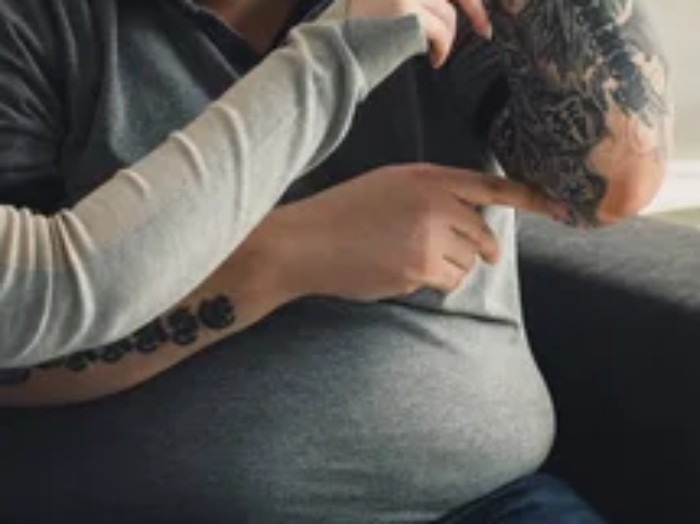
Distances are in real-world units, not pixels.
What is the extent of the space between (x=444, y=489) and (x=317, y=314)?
0.53 feet

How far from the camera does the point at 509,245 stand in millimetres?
1987

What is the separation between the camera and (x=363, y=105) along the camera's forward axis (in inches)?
75.3

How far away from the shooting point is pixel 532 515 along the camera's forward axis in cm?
187

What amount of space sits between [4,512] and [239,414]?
0.19 meters

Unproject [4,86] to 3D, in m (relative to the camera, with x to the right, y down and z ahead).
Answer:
(-0.25, -0.13, 1.81)

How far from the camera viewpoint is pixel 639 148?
1.80 metres

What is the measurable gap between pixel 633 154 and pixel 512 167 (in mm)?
101

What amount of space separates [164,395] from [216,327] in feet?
0.23

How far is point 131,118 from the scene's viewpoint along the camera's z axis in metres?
1.84

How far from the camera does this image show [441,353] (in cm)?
187

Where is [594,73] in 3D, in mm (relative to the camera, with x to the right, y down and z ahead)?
(174, -135, 1793)

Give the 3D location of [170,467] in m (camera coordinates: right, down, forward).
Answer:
(-0.13, 0.14, 1.78)

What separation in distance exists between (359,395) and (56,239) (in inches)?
13.8

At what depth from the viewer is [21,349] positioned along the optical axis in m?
1.54

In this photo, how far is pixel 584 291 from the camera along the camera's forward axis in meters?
2.10

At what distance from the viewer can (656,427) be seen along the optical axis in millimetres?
2025

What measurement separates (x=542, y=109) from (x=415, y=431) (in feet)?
0.82
